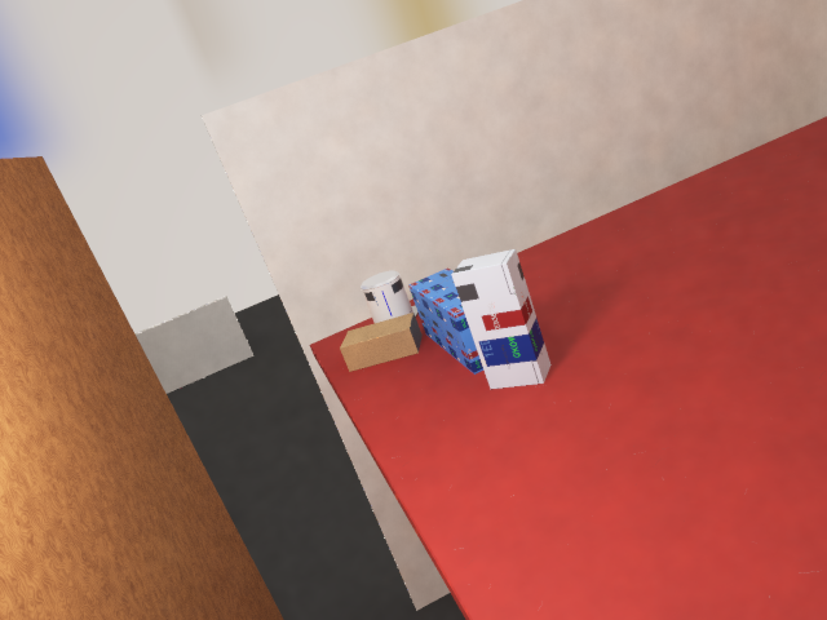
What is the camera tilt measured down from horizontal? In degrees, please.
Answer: ~19°
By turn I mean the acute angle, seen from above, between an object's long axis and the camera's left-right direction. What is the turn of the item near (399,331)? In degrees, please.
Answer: ~6°
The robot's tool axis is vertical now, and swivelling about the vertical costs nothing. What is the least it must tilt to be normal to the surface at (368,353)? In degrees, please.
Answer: ~90°
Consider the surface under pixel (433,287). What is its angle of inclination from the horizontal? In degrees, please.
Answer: ~0°
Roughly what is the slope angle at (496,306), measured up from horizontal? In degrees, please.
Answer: ~90°
